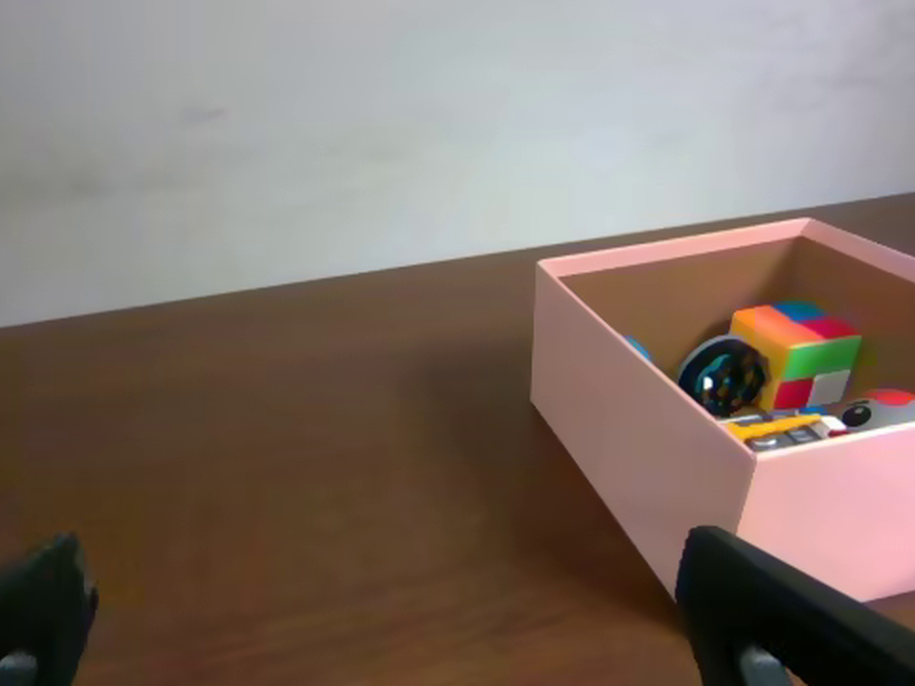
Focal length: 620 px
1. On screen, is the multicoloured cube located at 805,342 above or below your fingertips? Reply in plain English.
The multicoloured cube located at 805,342 appears above the fingertips in the frame.
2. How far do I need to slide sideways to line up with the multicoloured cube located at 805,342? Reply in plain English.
That's 24.5 centimeters right.
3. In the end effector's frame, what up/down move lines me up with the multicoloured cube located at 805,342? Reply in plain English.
Move the gripper 8.6 centimeters down.
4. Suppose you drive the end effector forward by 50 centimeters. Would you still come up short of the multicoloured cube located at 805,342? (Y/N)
N
